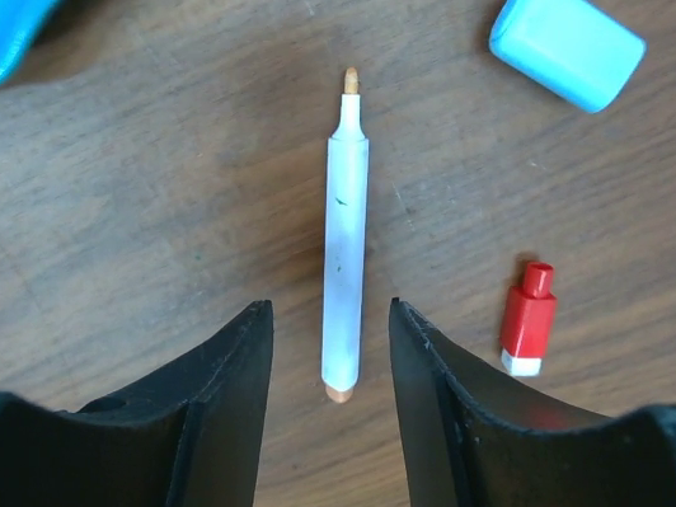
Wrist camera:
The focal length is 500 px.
Operator: Where along the depth axis is the spot at (x=220, y=89), counting from the camera? Give it in millimetres. Return JSON.
Robot: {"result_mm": 152}
Operator: Determine whether the light blue cap @ (x=567, y=24) is positioned at a distance of less than 90 millimeters from the camera. Return JSON.
Robot: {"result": false}
Operator: What's the range from the camera to the red cap @ (x=527, y=319)? Give it in millimetres. Return JSON.
Robot: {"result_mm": 176}
Operator: Report the point-to-point distance between the light blue cap @ (x=567, y=24) and the red cap @ (x=527, y=319). Give it in millimetres. Return JSON.
Robot: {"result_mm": 95}
Operator: When you look at this photo, can you tell me which of the two, the spot at (x=275, y=169) or the spot at (x=329, y=483), is positioned farther away from the camera that took it? Return JSON.
Robot: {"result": "spot at (x=329, y=483)"}
Operator: Range to the spot at (x=198, y=4)? Give it in millimetres. Return JSON.
Robot: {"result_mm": 144}
Operator: For the log: distance between the spot at (x=198, y=4) and the spot at (x=275, y=169)? Give it in millimetres. Return JSON.
Robot: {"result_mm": 53}
